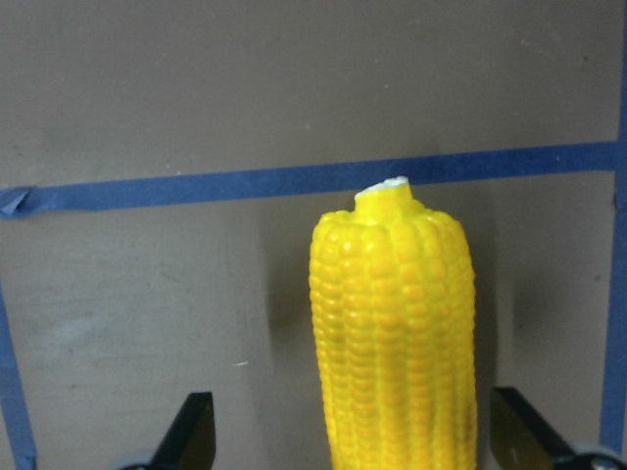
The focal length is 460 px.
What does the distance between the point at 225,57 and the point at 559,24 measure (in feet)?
0.371

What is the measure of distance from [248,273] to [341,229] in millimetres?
52

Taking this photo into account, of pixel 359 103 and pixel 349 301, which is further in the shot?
pixel 359 103

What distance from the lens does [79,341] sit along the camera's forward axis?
0.570 ft

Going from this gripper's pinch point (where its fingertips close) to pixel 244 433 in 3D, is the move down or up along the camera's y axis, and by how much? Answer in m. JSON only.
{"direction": "down", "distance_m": 0.022}

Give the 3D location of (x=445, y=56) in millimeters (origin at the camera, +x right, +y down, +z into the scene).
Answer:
(44, -61, 154)

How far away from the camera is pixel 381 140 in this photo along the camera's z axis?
160 mm

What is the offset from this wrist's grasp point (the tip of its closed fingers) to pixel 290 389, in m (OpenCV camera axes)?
(-0.022, 0.003, 0.019)

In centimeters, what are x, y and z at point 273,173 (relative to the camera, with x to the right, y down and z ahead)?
(-1.5, -2.2, 16.1)

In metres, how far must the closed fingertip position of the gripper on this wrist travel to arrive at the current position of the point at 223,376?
0.051

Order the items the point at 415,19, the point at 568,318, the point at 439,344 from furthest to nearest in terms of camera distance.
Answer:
the point at 568,318, the point at 415,19, the point at 439,344

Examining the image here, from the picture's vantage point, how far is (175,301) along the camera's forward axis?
17.1cm

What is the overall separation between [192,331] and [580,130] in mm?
159

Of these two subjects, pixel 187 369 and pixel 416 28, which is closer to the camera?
pixel 416 28

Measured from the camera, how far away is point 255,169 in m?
0.161

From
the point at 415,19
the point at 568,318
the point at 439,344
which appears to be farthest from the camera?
the point at 568,318

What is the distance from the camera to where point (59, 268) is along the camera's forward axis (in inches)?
6.59

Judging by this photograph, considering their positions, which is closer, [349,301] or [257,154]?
[349,301]

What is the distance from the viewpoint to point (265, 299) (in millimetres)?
171

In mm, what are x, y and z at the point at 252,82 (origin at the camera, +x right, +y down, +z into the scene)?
(-21, -52, 155)

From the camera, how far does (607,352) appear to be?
17.9cm

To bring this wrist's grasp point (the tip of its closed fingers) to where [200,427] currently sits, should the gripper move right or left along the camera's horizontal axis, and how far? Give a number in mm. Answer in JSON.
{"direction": "left", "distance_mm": 45}

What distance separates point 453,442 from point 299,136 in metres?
0.109

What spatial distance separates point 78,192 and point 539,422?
0.163 metres

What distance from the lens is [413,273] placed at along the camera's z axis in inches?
4.75

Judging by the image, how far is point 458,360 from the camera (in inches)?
5.16

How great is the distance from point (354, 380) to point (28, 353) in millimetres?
129
